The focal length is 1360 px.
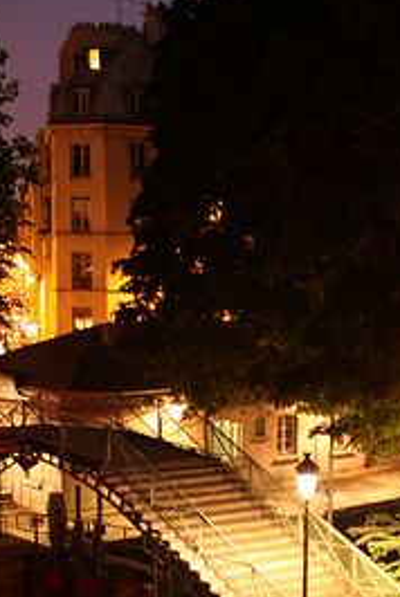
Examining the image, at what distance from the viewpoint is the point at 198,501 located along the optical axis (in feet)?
95.0

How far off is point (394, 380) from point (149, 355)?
21.0 ft

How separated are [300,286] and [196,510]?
529 cm

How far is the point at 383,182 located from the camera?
24.6 metres

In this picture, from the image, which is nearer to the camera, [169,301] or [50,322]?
[169,301]

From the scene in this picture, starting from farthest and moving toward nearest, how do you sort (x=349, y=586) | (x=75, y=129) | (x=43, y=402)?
(x=75, y=129), (x=43, y=402), (x=349, y=586)

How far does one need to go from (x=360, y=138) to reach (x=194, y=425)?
53.2 feet

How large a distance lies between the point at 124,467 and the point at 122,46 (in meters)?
37.5

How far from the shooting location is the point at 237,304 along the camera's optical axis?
27468 mm

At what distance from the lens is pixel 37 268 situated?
70.1 meters

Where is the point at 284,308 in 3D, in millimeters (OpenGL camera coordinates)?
(1634, -199, -26402)

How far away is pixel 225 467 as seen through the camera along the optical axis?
30.8m

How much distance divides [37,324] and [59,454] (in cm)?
3670

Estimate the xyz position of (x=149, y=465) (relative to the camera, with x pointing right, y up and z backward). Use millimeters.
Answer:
(-1128, -3712, -30005)

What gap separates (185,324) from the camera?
28573 millimetres

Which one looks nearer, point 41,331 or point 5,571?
point 5,571

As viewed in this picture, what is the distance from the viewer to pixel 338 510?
38794 millimetres

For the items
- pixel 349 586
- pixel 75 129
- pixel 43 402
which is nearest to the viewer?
pixel 349 586

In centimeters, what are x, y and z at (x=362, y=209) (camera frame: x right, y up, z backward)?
(293, 158, -2468)

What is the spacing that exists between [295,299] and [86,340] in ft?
42.0

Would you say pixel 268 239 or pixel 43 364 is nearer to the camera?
pixel 268 239

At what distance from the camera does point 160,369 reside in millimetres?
29556

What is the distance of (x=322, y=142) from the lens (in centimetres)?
2577
